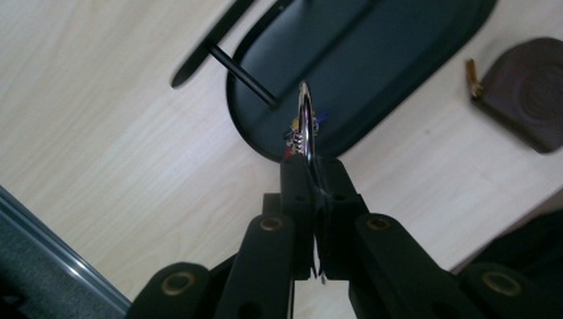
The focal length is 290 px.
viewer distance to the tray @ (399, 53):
0.297 meters
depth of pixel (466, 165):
0.319 meters
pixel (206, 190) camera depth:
0.332 meters
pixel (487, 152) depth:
0.316 meters
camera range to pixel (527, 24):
0.291 meters
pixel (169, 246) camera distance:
0.347 meters
